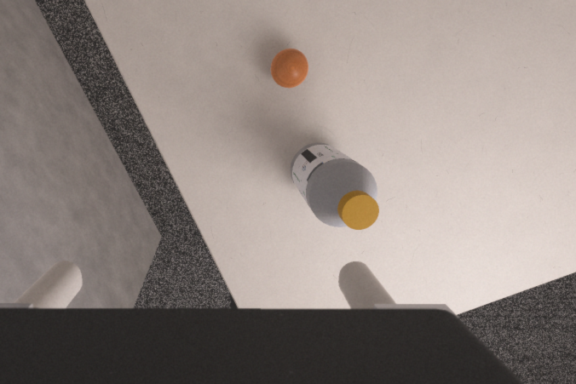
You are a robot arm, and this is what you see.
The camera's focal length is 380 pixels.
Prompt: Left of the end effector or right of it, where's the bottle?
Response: Right

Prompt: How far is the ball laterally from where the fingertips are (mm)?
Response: Right 66mm

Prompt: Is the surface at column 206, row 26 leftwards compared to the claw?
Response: Yes

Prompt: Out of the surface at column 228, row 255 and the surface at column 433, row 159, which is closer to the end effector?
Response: The surface at column 228, row 255

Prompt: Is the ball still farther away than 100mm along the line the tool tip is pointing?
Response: Yes

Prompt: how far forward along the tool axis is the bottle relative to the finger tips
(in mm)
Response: 174mm

